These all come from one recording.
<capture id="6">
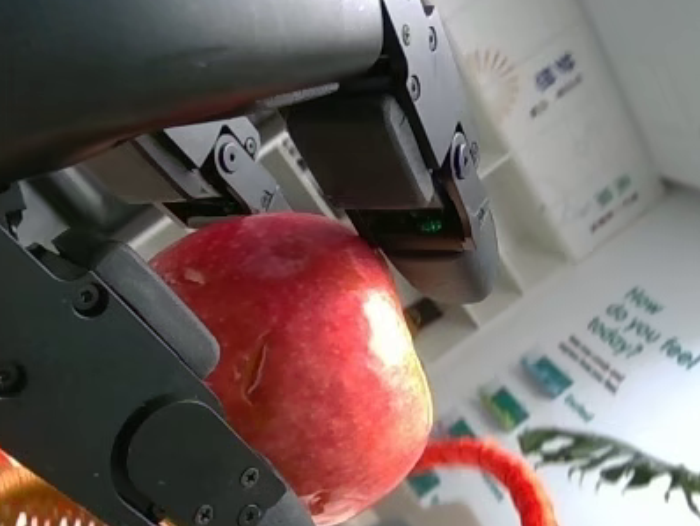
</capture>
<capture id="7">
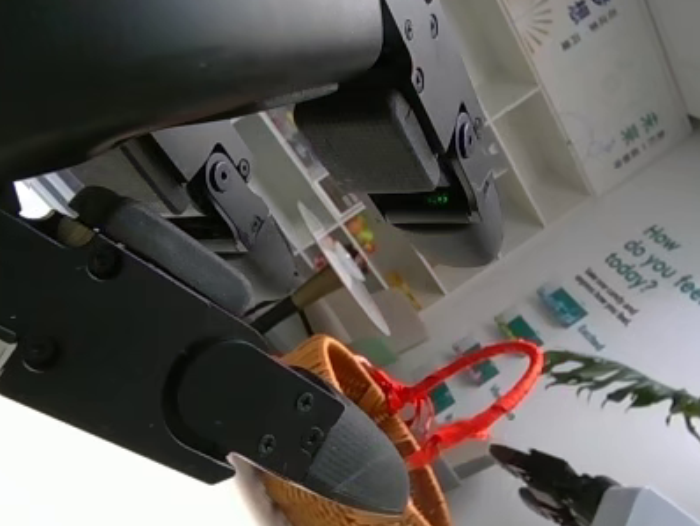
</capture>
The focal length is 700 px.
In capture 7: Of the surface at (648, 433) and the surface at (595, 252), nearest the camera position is the surface at (648, 433).
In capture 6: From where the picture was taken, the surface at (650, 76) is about 3.50 meters away.
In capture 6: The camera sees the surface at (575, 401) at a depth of 3.30 meters.
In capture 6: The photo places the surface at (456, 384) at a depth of 3.83 meters.
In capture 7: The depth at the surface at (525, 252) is 4.09 meters.
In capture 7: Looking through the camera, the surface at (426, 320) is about 4.16 meters away.
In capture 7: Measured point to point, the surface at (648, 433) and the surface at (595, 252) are 1.22 meters apart.
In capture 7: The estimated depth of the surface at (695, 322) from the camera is 3.14 meters.
